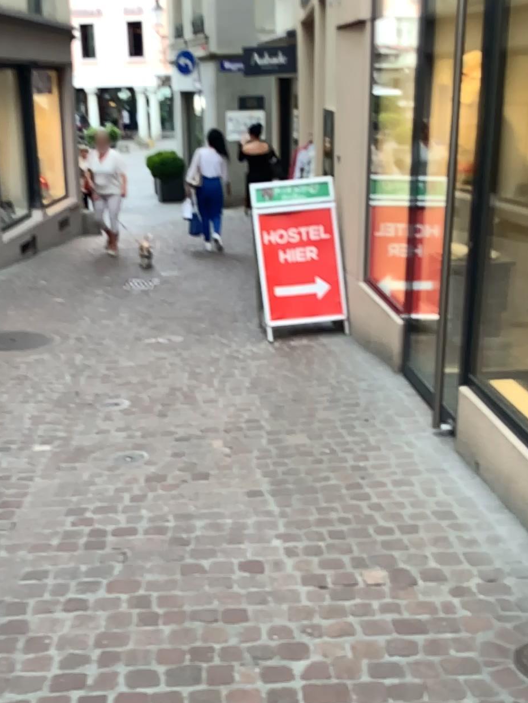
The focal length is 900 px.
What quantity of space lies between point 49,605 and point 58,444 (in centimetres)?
167

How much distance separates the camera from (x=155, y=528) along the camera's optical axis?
3.57m

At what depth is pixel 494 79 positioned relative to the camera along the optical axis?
4092mm

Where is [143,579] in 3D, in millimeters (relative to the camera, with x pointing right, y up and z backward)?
(-432, -815, -3152)

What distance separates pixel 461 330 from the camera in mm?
4554

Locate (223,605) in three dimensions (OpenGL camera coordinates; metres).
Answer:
(-0.14, -0.85, -2.96)

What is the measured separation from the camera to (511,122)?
406 cm

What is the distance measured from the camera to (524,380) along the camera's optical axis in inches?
150

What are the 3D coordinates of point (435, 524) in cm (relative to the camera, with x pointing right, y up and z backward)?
(68, -68, -355)

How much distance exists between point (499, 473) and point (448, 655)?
1.25 meters

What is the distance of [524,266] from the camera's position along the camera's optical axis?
4010 mm

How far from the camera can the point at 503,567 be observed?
3.19 m

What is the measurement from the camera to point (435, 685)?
2495 millimetres

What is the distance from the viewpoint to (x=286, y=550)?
132 inches
